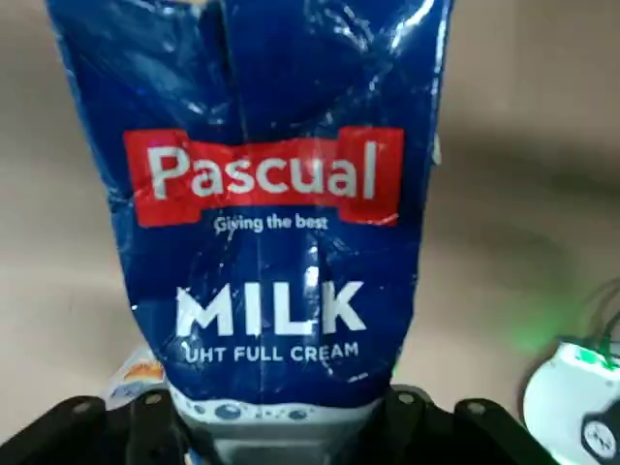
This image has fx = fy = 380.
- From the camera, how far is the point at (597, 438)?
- 0.47 m
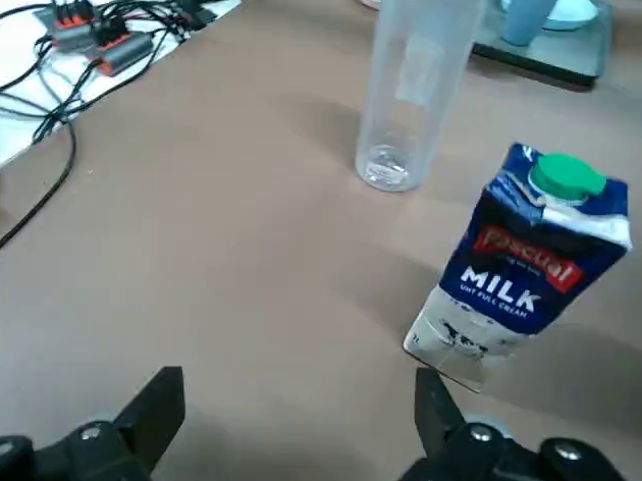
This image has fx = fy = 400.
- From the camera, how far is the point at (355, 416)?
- 0.31 m
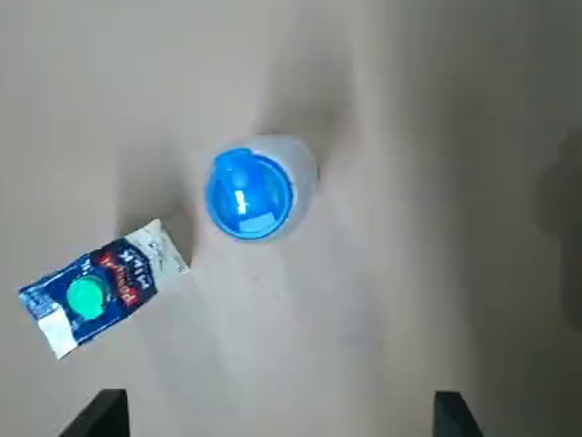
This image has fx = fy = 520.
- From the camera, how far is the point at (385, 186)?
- 0.61 m
